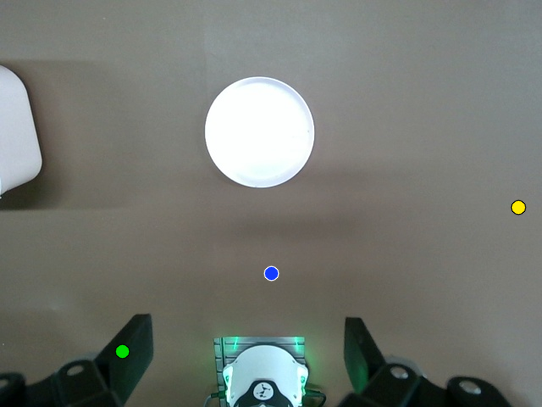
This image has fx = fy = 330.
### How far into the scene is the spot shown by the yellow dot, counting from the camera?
around 0.609 metres

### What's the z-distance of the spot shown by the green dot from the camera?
around 0.120 metres

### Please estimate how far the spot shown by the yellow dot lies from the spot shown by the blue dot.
around 0.487 metres

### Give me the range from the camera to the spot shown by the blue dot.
around 0.658 metres

